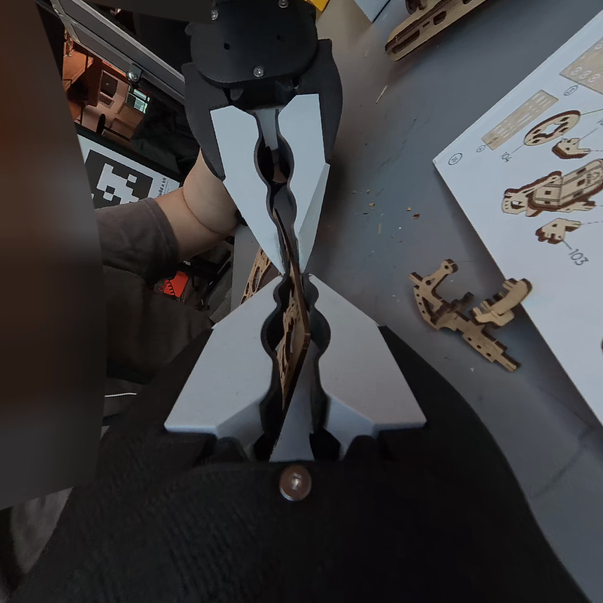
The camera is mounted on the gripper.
I need to know: is the spot at [510, 70] nearer the camera than the spot at [353, 210] is? True or false?

true

distance camera the spot at [294, 242]

Maybe 15.3 centimeters.

What's the extra depth of the spot at [353, 184] beyond the spot at [383, 314]?

Just about 5.4 centimeters.

Find the real distance, not the image one, between the spot at [383, 314] and the spot at [510, 70].

My estimate is 13.1 centimeters.

What's the as-the-crow-flies distance from the spot at [294, 242] to the spot at [373, 403]?

That's roughly 10.6 centimeters.

How far into the scene is the spot at [373, 403], counting from the camera?

Close to 6.9 centimeters.

Depth to the spot at [536, 152], please.

Maybe 10.2 centimeters.

